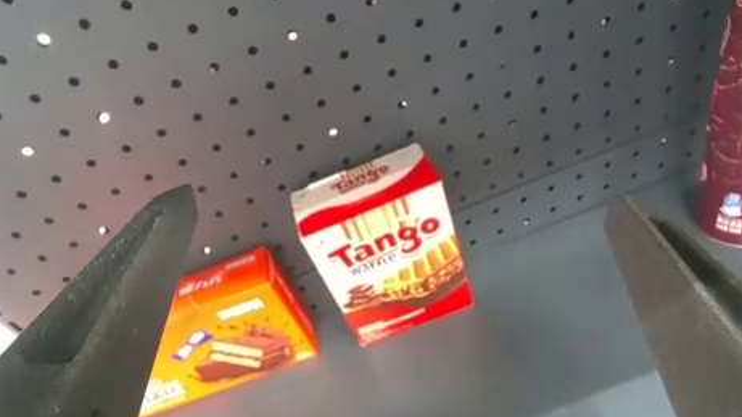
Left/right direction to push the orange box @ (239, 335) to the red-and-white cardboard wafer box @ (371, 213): right.
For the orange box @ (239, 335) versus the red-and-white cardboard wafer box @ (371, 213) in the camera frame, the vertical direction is down.
